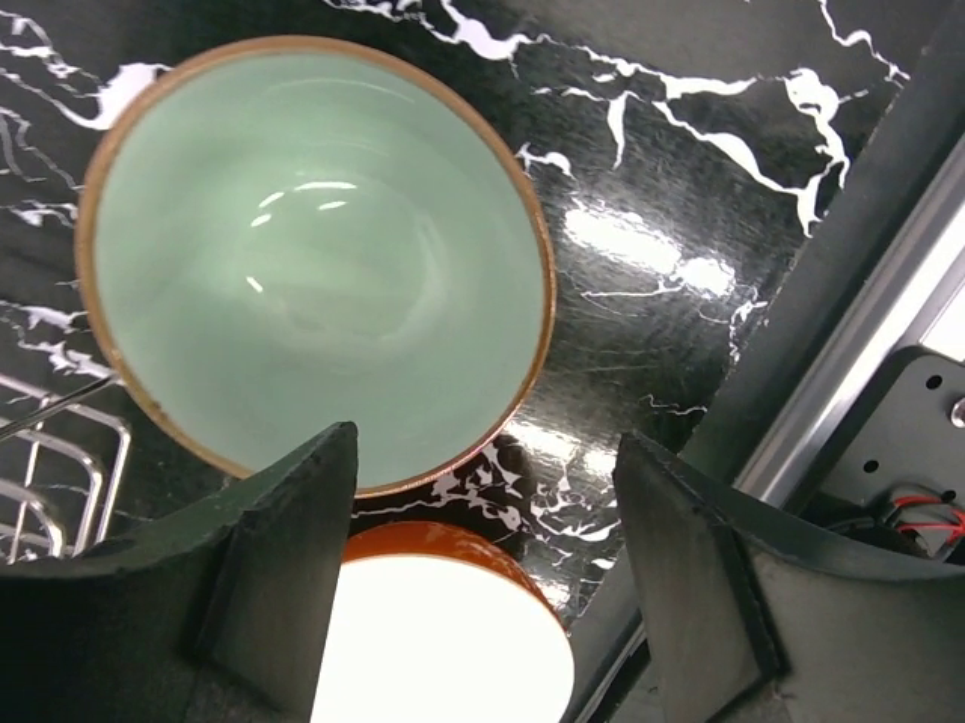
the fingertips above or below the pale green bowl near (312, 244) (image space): Below.
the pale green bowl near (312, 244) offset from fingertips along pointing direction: 8.0 cm.
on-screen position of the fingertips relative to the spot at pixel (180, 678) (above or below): Above.
